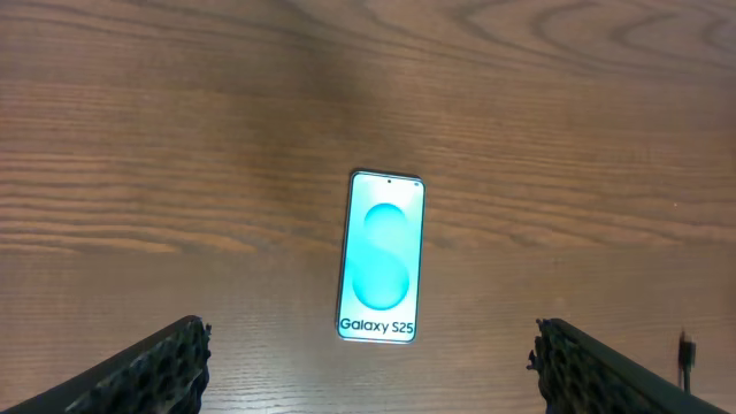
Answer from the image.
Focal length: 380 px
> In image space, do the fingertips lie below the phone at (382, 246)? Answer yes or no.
Yes.
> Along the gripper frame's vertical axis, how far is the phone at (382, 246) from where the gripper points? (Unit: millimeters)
Move 104mm down.
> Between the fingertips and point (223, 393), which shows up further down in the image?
In the image, point (223, 393) appears further down.
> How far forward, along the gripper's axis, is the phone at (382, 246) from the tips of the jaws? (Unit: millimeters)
212mm in the pointing direction.
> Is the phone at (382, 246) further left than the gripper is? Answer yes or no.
no
